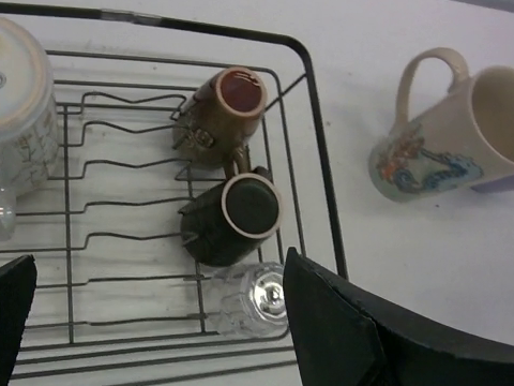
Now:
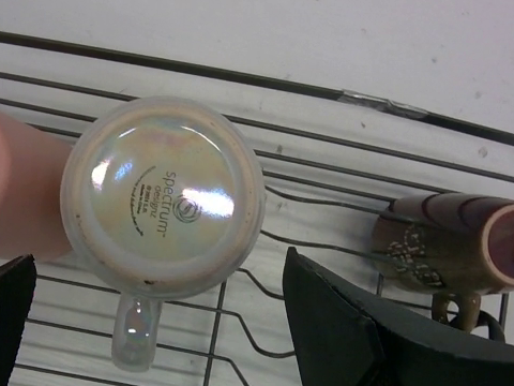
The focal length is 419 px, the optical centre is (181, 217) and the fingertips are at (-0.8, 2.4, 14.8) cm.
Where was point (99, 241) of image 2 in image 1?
out of view
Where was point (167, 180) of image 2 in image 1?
out of view
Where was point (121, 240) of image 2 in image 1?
out of view
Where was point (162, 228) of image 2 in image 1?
out of view
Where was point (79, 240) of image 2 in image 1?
out of view
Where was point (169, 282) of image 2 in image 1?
out of view
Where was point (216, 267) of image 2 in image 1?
[22, 112]
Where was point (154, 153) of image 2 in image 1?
out of view
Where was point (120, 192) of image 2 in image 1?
out of view
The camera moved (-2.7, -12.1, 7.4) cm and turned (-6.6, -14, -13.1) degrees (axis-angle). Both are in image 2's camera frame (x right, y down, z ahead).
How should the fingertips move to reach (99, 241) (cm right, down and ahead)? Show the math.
Same point in image 1: out of view, so can't triangulate
Depth by eye ≈ 16.8 cm
Right of the camera = (x - centre x) × depth / focal length = (99 - 181) × 16.8 / 419 = -3.3 cm
Down from the camera = (y - centre y) × depth / focal length = (241 - 217) × 16.8 / 419 = 1.0 cm
From the fingertips = (right, down, depth) - fingertips = (-3.3, 1.0, 16.8) - (-0.8, 2.4, 14.8) = (-2.5, -1.4, 2.0) cm
Would the fingertips close on that exact spot? no
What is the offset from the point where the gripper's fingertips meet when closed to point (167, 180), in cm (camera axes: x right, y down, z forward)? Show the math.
Same point in image 1: out of view, so can't triangulate
Depth by eye ≈ 17.2 cm
Right of the camera = (x - centre x) × depth / focal length = (167 - 181) × 17.2 / 419 = -0.6 cm
Down from the camera = (y - centre y) × depth / focal length = (180 - 217) × 17.2 / 419 = -1.5 cm
From the fingertips = (right, down, depth) - fingertips = (-0.6, -1.5, 17.2) - (-0.8, 2.4, 14.8) = (0.2, -3.9, 2.4) cm
Would the fingertips close on that exact spot? no
